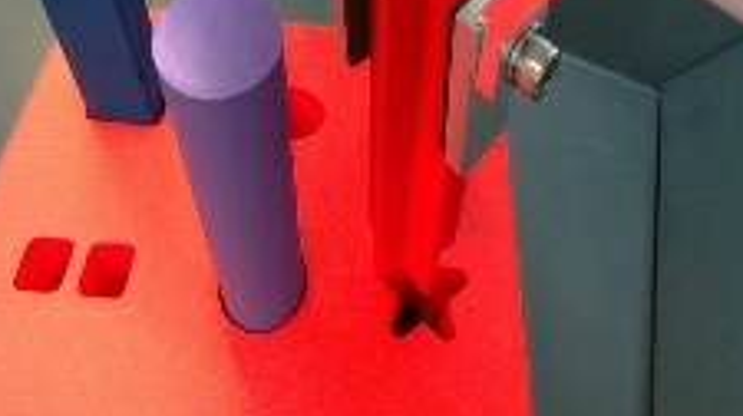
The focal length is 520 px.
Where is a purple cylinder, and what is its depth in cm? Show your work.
Position in the image: (219, 44)
Opposite edges: (186, 160), (288, 151)
Apparent size = sqrt((288 - 186)**2 + (160 - 151)**2) = 102 px
True size ~ 2.7 cm
Distance from the camera = focal length * true size / apparent size = 520 * 2.7 / 102 = 13.8 cm
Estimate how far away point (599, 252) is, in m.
0.292
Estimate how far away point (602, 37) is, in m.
0.349
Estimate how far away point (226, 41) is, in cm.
12.9
